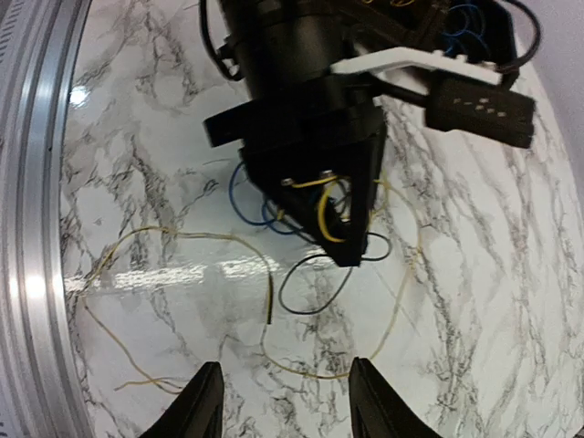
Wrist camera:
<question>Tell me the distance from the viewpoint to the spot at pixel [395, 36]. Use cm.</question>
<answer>27.5</answer>
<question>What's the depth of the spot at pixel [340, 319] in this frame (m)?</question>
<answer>0.244</answer>
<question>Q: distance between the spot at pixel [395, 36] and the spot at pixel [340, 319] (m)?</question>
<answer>0.281</answer>
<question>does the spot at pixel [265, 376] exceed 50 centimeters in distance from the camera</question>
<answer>No</answer>
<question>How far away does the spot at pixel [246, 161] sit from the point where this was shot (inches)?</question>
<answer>6.0</answer>
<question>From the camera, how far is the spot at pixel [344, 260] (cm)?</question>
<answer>17.7</answer>
